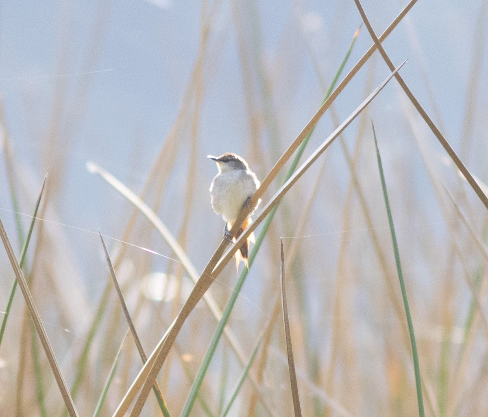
Question: For this image, determine the depth of the spot at pixel (330,248).
A) 1027 mm
B) 1703 mm
Answer: A) 1027 mm

Question: depth of the small bird seen at (233,197)
A) 1609 mm
B) 3507 mm
C) 738 mm
D) 7641 mm
Answer: C) 738 mm

Question: What is the Euclidean distance between the small bird seen at (233,197) and the spot at pixel (368,266)?
A) 171 mm
B) 735 mm
C) 355 mm
D) 83 mm
Answer: C) 355 mm

Question: Does the camera see the spot at pixel (6,25) at a greater distance than the spot at pixel (368,266)?
A) No
B) Yes
Answer: A) No

Question: camera to the spot at pixel (324,280) distance pls
A) 1554 mm
B) 975 mm
C) 611 mm
Answer: B) 975 mm

Question: Compute the norm of the vector from the spot at pixel (6,25) to the spot at pixel (330,248).
A) 878 mm
B) 503 mm
Answer: B) 503 mm

